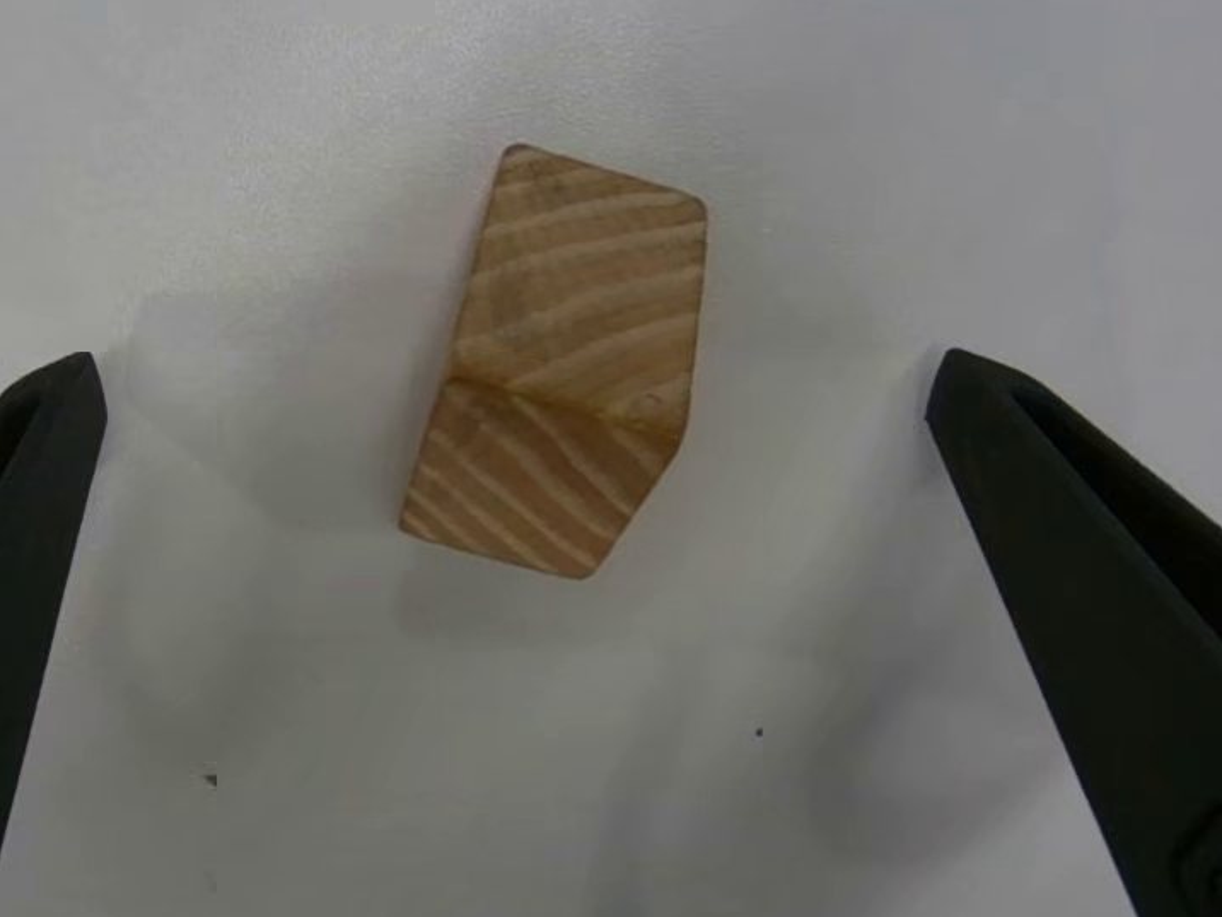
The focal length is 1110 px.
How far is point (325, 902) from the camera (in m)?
0.145
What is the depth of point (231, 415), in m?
0.132
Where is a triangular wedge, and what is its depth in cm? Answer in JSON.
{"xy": [562, 361], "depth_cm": 10.9}
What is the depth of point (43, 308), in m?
0.130
